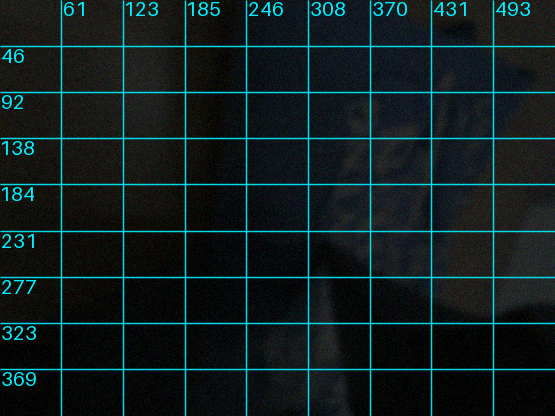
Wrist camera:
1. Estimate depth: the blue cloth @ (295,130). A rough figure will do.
13 cm
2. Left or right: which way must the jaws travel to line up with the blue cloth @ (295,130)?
right
